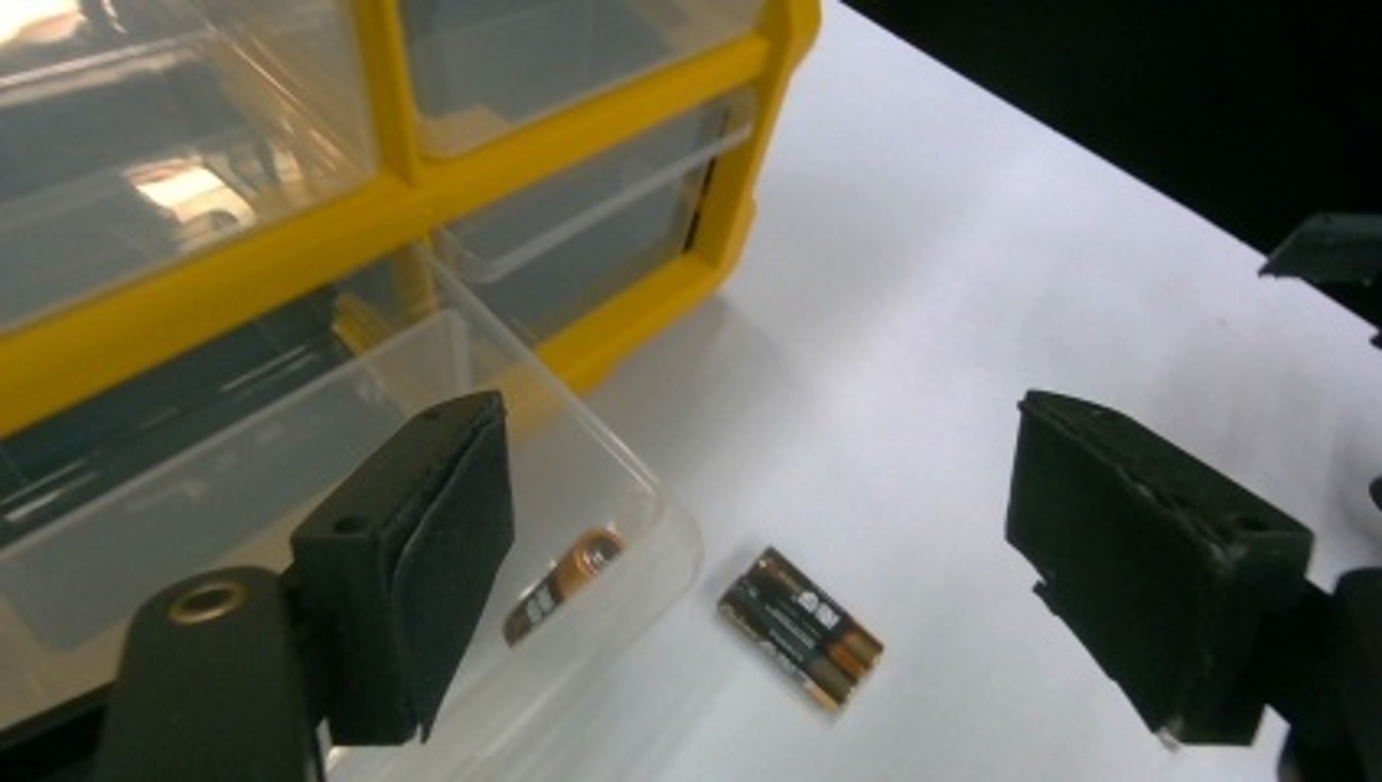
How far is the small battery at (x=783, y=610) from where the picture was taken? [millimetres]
227 mm
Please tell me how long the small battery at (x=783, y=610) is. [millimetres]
48 mm
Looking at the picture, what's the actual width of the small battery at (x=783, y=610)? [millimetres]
28 mm
